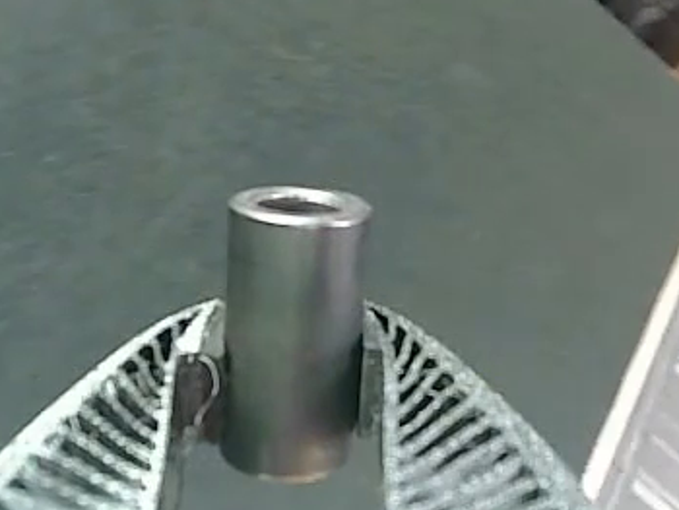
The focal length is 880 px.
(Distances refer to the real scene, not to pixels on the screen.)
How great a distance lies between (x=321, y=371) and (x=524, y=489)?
3.5cm

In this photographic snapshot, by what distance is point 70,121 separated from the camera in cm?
27.4

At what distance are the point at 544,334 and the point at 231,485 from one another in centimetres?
13.2

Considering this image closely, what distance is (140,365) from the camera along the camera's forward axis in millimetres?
117

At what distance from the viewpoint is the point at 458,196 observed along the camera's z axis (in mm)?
335

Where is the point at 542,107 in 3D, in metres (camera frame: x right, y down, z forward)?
(0.088, -0.064, 0.383)

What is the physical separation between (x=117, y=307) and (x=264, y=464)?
14.0 cm

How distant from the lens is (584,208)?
36.4 cm

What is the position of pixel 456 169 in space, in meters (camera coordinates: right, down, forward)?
(0.046, -0.033, 0.342)

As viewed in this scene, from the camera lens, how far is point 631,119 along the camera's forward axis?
0.409 metres

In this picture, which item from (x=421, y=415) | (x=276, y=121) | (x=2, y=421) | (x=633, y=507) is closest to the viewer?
(x=421, y=415)

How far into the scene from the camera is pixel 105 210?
0.872 feet

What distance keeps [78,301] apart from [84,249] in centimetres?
1.7

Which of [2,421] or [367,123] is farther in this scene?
[367,123]

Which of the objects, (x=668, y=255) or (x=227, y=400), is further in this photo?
(x=668, y=255)

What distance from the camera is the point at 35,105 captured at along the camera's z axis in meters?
0.271

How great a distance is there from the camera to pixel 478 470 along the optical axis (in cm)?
9.9

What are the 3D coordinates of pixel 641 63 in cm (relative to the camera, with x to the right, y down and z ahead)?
(14.9, -9.5, 43.4)

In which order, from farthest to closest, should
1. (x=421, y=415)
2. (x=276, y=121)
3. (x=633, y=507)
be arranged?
(x=633, y=507) > (x=276, y=121) > (x=421, y=415)

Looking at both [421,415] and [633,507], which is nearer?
[421,415]

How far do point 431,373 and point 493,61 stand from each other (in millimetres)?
292

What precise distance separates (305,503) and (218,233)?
8.5 centimetres

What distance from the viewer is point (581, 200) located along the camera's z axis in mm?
366
